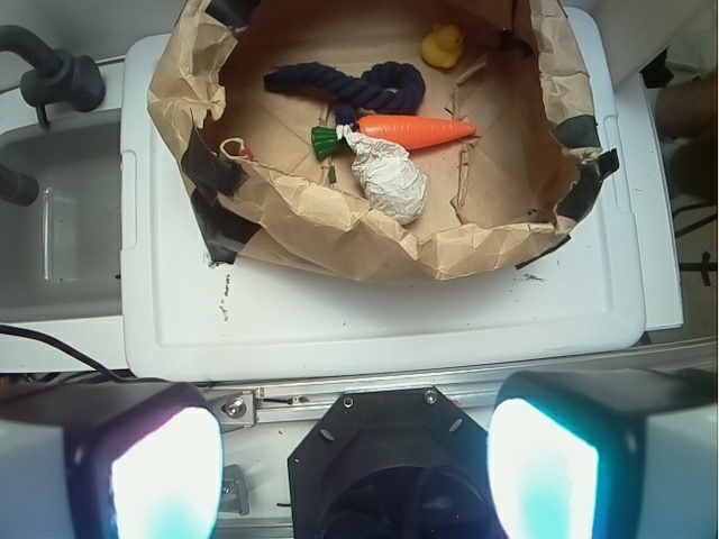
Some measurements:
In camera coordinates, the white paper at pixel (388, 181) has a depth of 9.9 inches.
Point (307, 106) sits 11.7 inches from the camera.
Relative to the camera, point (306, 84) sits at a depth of 11.3 inches.
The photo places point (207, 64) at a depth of 8.2 inches.
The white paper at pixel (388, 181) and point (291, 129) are 4.0 inches apart.
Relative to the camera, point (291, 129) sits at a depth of 11.7 inches.
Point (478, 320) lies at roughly 11.5 inches from the camera.
